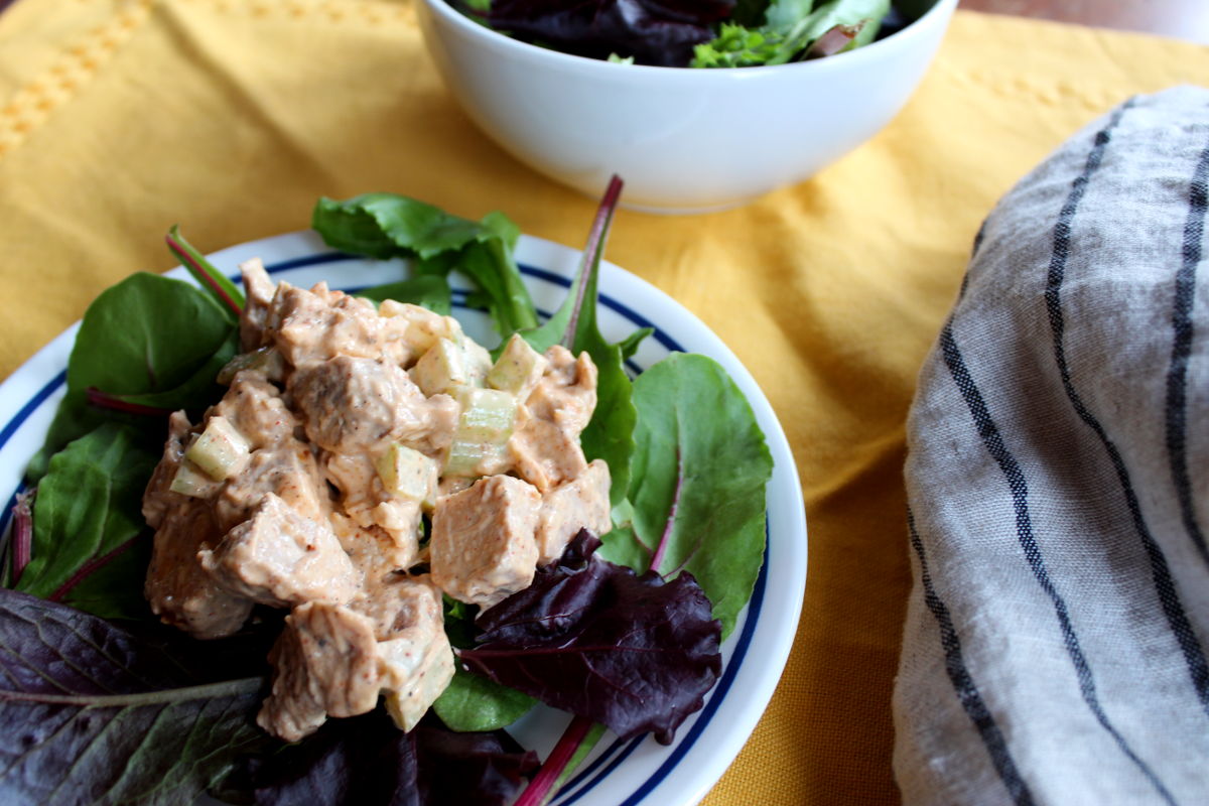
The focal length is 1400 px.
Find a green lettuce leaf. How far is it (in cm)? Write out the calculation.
Position in the image: (696, 484)
Edges: (684, 353), (723, 634)
Apparent span = √((723 - 684)² + (634 - 353)²) = 284 px
Real span ≈ 6.7 cm
Depth = focal length · real span / apparent span = 1400 · 6.7 / 284 = 33.0 cm
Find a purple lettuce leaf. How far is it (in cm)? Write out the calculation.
Position in the image: (603, 644)
Edges: (476, 623), (719, 664)
Apparent span = √((719 - 476)² + (664 - 623)²) = 246 px
Real span ≈ 5.3 cm
Depth = focal length · real span / apparent span = 1400 · 5.3 / 246 = 30.2 cm
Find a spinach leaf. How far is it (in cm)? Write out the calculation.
Position in the image: (603, 353)
Edges: (613, 176), (616, 505)
Apparent span = √((616 - 613)² + (505 - 176)²) = 329 px
Real span ≈ 8.2 cm
Depth = focal length · real span / apparent span = 1400 · 8.2 / 329 = 34.9 cm
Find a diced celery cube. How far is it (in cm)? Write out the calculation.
Position in the image: (482, 432)
Edges: (464, 475), (498, 391)
Apparent span = √((498 - 464)² + (475 - 391)²) = 91 px
Real span ≈ 2.0 cm
Depth = focal length · real span / apparent span = 1400 · 2.0 / 91 = 30.8 cm
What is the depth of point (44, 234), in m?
0.417
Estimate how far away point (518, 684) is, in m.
0.298
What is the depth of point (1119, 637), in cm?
28.7
